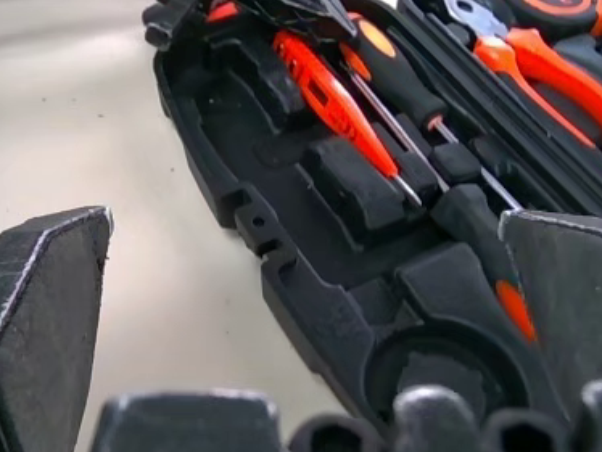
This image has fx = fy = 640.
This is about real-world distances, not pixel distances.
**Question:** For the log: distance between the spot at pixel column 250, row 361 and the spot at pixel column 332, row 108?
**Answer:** 12.2 centimetres

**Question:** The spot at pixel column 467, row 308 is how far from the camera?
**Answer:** 24.0 centimetres

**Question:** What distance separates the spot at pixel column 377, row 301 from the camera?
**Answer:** 24.6 centimetres

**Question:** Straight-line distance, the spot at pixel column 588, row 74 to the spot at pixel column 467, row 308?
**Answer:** 14.4 centimetres

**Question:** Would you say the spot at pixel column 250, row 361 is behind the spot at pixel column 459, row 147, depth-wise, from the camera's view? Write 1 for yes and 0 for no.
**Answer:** 0

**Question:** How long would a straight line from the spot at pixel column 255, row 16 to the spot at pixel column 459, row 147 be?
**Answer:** 11.8 centimetres

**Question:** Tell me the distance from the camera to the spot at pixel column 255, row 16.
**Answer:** 30.9 centimetres

